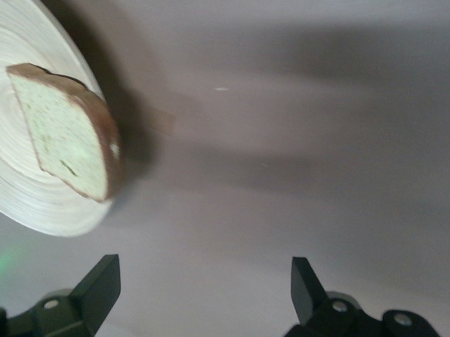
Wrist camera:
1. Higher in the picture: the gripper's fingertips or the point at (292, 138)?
The point at (292, 138)
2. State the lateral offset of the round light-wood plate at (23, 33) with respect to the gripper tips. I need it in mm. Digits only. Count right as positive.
-169
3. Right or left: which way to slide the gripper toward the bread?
left
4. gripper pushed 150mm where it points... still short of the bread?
No
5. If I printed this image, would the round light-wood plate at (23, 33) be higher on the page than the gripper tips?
Yes
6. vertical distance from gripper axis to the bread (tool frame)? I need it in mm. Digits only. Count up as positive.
+75
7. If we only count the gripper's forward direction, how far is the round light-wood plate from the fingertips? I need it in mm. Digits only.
114
